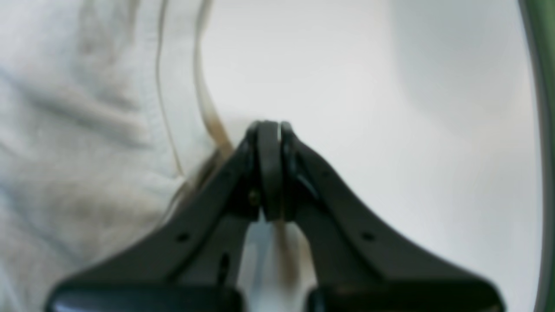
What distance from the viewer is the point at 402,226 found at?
11.6 centimetres

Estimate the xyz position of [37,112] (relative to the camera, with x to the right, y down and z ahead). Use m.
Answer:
(-0.126, -0.023, 0.123)

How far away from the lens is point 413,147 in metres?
0.125

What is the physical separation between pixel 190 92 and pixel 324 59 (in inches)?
2.98

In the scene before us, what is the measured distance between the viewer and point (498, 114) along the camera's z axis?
131mm

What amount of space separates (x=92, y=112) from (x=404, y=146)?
16.5 cm

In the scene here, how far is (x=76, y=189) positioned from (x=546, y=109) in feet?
0.836

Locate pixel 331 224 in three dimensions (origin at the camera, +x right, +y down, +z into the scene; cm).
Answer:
(1.5, 1.9, 6.7)

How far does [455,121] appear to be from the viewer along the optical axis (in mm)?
129

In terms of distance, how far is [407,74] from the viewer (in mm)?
134

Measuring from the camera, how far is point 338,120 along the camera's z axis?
0.416ft

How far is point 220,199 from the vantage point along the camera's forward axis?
0.236ft

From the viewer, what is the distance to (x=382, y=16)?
0.140 metres

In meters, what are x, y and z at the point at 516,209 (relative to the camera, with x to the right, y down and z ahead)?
(0.123, 0.027, 0.121)

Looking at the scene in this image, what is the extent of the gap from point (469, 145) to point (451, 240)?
0.052 m

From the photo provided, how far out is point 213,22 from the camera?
136 mm

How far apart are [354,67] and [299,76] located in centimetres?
3.2

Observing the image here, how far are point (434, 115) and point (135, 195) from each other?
161mm
